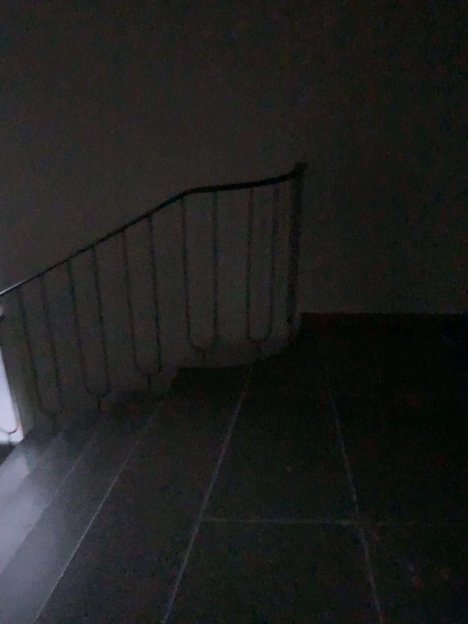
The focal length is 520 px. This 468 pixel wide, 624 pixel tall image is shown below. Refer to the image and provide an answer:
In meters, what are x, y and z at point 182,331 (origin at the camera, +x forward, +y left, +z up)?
(3.06, 0.29, -0.15)

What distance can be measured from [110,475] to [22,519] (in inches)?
16.7

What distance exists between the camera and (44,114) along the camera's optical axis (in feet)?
8.59

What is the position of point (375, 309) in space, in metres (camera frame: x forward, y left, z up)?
(3.02, -0.82, -0.03)

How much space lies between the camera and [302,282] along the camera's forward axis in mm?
2961

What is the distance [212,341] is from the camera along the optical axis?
3037mm

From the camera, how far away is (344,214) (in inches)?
109

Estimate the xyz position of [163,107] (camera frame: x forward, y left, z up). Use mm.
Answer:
(2576, 344, 976)

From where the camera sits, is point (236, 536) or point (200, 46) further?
point (200, 46)

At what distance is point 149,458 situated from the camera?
80.4 inches

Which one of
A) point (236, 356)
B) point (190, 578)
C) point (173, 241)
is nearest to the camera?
point (190, 578)

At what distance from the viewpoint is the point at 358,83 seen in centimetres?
248

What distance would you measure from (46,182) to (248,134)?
110 centimetres

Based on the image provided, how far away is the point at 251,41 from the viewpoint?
2443mm

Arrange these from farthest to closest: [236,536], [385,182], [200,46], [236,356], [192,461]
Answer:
[236,356], [385,182], [200,46], [192,461], [236,536]

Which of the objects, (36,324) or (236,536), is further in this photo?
(36,324)

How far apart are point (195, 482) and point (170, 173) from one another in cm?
157

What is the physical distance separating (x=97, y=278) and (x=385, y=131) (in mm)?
1724

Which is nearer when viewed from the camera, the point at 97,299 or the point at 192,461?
the point at 192,461

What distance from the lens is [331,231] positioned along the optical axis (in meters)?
2.82

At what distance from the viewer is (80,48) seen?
2479mm

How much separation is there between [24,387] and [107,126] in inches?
67.7

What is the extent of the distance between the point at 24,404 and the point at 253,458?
1.94 m
